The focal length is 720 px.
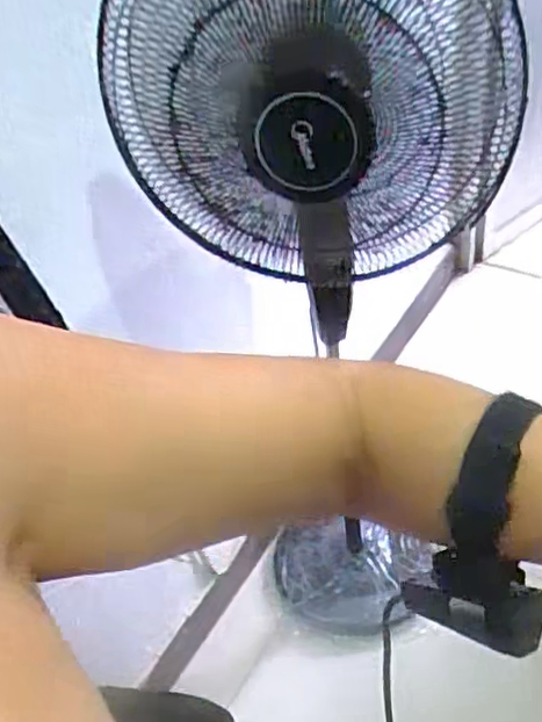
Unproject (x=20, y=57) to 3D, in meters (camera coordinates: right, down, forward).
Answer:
(-0.288, -0.346, 0.953)

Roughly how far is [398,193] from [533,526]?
0.564m

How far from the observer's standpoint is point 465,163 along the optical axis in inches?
31.44

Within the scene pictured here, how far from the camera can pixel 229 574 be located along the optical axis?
1512 millimetres

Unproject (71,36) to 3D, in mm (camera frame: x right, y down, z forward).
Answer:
(-212, -346, 885)

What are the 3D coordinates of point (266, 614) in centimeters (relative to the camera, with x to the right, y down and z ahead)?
(-0.8, 57.1, 154.6)

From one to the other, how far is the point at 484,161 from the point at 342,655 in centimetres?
108.0

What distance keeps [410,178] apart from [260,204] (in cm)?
16.7

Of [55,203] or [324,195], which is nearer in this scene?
[324,195]

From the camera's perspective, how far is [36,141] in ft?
3.446

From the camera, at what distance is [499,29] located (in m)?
0.770

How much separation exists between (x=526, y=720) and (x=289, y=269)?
3.679 feet

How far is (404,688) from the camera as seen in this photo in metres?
1.507

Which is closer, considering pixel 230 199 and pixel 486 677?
pixel 230 199

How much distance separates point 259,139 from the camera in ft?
2.671

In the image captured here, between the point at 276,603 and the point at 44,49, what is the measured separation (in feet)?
3.837

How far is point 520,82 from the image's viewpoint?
2.571 ft

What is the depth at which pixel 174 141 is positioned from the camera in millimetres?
840

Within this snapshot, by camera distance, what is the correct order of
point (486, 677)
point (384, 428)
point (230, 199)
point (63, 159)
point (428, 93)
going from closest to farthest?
point (384, 428) → point (428, 93) → point (230, 199) → point (63, 159) → point (486, 677)

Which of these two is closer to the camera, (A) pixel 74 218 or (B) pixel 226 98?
(B) pixel 226 98

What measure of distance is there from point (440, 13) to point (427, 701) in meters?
1.326

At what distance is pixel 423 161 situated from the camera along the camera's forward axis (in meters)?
0.797

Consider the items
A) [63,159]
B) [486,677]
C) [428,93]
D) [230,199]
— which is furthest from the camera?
[486,677]
